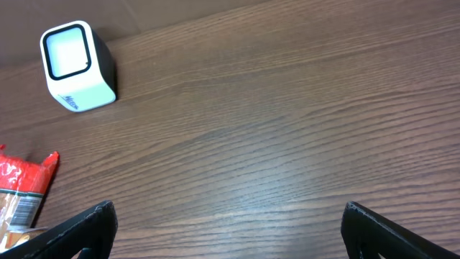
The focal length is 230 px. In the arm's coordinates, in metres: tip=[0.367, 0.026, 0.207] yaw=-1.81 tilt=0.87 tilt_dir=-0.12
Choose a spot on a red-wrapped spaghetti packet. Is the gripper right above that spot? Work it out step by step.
Red-wrapped spaghetti packet: pixel (26, 176)
Going straight down, the gripper lands at: (253, 228)
Error right in the picture ≈ -0.323 m
Error up in the picture ≈ 0.067 m
Picture right, in the arm's axes = (cos(yaw), sin(yaw)) = (cos(-1.81), sin(-1.81)) = (-0.237, -0.972)
Picture up, in the arm's axes = (-sin(yaw), cos(yaw)) = (0.972, -0.237)
Move = error right · picture right + error up · picture up = -0.323 · (-0.237, -0.972) + 0.067 · (0.972, -0.237) = (0.142, 0.298) m
New position = tip + move = (0.367, 0.026) + (0.142, 0.298) = (0.509, 0.324) m
Length of the move = √(0.142² + 0.298²) = 0.330 m
Lined up (within 0.02 m)? 0.330 ≥ 0.02, so no
